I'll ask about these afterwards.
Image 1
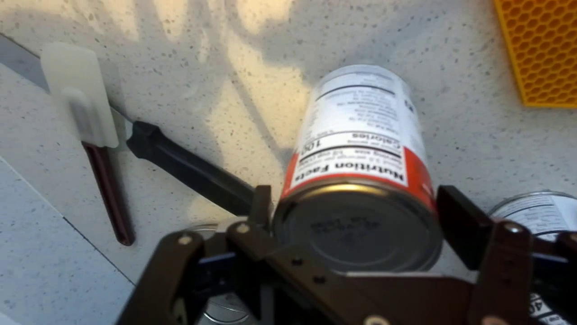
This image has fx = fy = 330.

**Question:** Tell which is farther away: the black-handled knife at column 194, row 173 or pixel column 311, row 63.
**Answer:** black-handled knife at column 194, row 173

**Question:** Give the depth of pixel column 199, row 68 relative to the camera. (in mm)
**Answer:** 236

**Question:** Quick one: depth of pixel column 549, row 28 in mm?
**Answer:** 175

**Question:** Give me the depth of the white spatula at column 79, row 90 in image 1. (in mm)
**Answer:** 250

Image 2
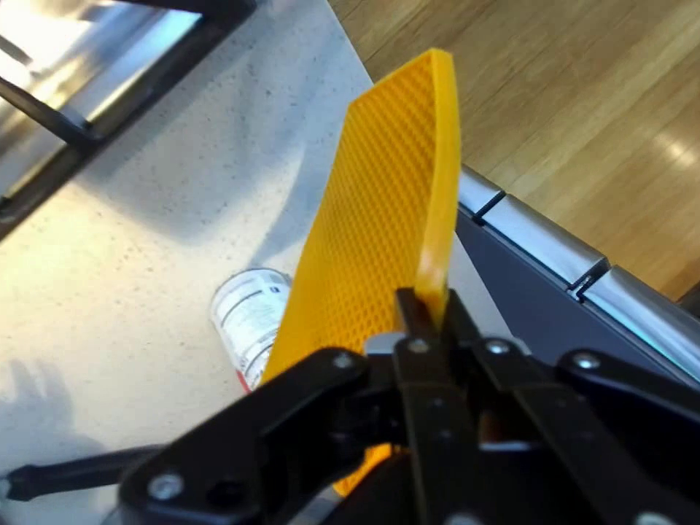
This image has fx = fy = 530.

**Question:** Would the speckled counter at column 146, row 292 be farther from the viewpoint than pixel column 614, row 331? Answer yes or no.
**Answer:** No.

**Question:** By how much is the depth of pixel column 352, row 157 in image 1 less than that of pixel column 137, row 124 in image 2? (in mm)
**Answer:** 193

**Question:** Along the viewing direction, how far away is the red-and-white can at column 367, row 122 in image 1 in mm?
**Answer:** 164

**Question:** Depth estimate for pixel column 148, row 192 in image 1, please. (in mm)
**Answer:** 341

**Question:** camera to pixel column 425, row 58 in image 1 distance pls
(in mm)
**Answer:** 202

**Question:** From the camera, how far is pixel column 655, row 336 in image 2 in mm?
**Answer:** 789

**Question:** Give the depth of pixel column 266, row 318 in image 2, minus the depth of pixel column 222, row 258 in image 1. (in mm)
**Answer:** 297

